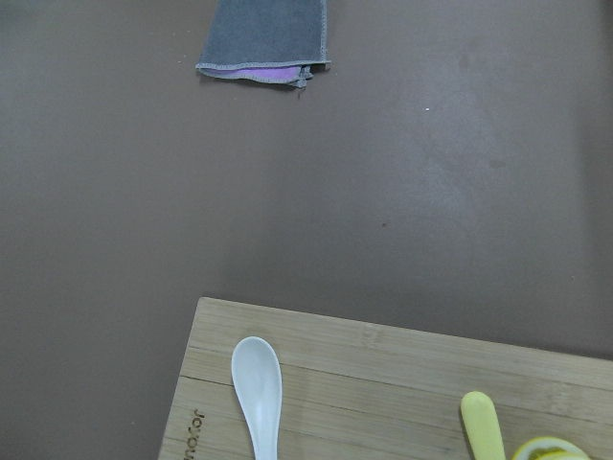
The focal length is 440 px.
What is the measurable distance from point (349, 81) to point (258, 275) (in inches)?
8.35

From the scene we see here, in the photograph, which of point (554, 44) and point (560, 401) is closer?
point (560, 401)

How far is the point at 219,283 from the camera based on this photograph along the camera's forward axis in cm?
38.7

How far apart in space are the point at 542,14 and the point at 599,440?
38.2 cm

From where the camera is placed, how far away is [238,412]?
13.03 inches

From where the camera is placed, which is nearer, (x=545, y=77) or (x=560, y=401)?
(x=560, y=401)

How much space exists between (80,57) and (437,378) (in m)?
0.50

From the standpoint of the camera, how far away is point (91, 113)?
0.47 m

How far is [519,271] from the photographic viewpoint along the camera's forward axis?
354mm

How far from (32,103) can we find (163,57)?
6.12 inches

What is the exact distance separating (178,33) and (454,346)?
43.0 centimetres

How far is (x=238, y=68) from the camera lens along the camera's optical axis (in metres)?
0.46

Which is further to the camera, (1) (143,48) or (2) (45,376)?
(1) (143,48)

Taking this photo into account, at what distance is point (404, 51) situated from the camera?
1.455 feet

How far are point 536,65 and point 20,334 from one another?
0.54 metres

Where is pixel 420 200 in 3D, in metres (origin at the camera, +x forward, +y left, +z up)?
(0.387, -0.099, 0.024)

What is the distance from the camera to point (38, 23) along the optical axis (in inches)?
20.97

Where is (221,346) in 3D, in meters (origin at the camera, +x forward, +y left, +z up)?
(0.350, 0.068, -0.093)

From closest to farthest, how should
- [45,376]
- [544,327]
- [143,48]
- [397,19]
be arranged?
[544,327], [45,376], [397,19], [143,48]

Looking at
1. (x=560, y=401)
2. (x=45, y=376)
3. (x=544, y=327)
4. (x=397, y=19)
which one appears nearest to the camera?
(x=560, y=401)

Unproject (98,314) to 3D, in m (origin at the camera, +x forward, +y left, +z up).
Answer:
(0.392, 0.186, -0.076)

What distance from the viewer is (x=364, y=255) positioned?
0.38 m

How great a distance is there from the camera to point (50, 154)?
0.46 meters
